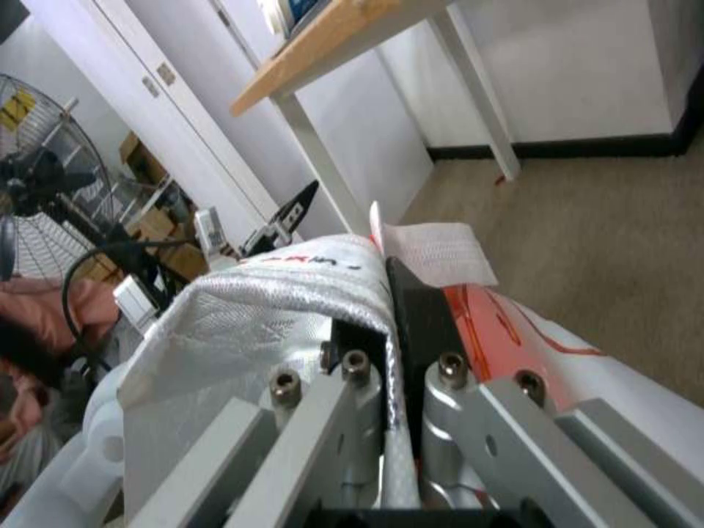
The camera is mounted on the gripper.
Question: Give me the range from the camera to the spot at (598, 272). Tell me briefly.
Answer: The z-distance from the camera to the spot at (598, 272) is 82.4 cm.

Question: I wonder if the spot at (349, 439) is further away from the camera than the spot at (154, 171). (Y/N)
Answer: N.

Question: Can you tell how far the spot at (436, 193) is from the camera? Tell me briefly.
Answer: The depth of the spot at (436, 193) is 146.5 cm.

